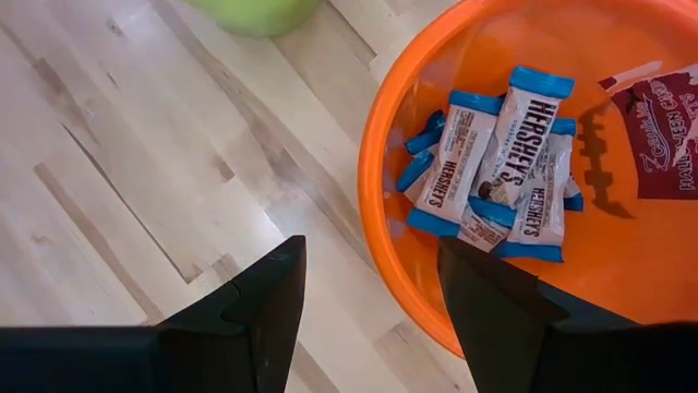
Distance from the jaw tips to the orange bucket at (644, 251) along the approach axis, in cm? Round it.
6 cm
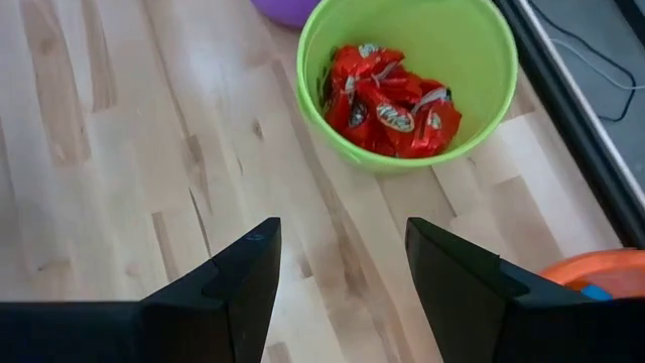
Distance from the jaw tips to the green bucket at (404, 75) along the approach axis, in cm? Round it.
21 cm
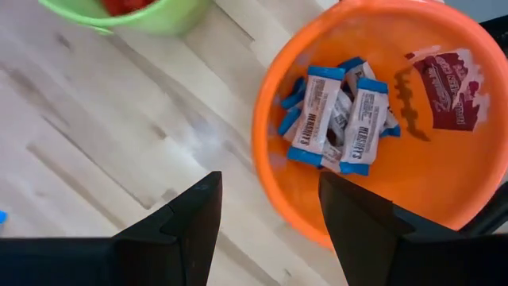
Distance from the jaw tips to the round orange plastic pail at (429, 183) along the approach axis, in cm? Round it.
9 cm
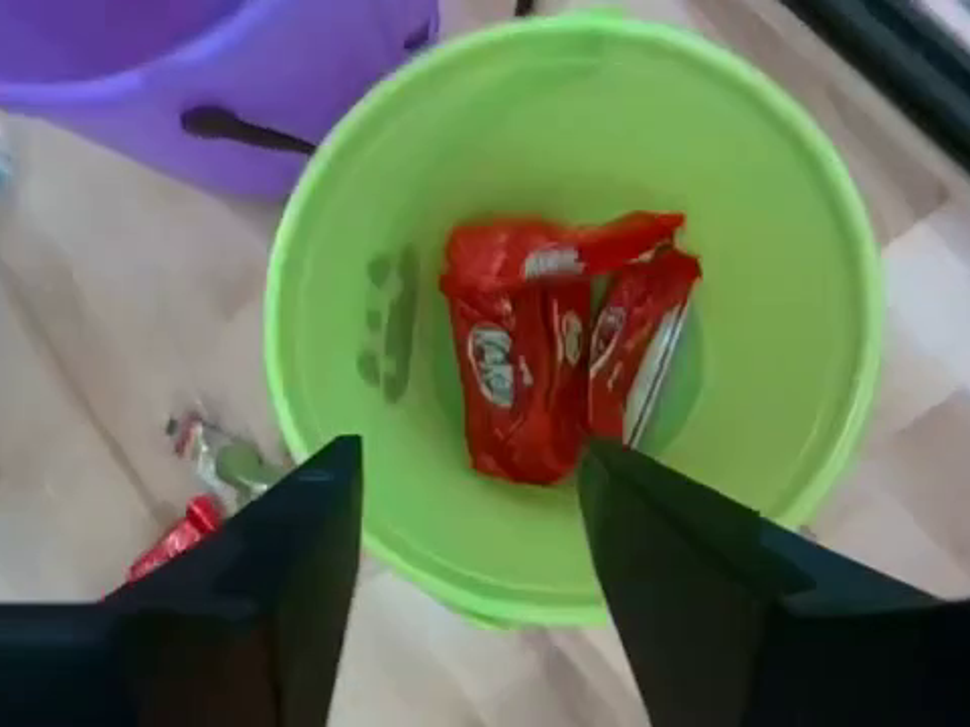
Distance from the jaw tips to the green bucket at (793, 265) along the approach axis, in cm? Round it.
7 cm
